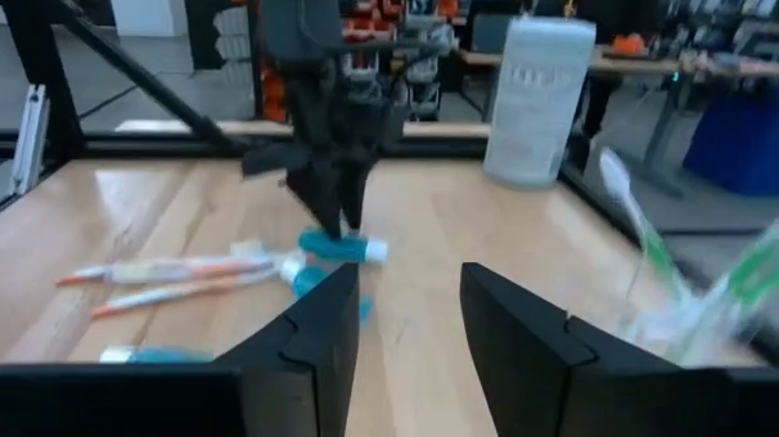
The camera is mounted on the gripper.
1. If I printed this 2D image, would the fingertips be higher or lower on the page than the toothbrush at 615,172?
lower
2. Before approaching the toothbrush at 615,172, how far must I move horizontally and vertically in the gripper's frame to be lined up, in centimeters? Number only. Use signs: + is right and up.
(16.6, -2.6)
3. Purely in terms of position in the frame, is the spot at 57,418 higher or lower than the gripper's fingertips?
lower
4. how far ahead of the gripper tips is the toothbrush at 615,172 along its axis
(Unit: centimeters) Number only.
19.2
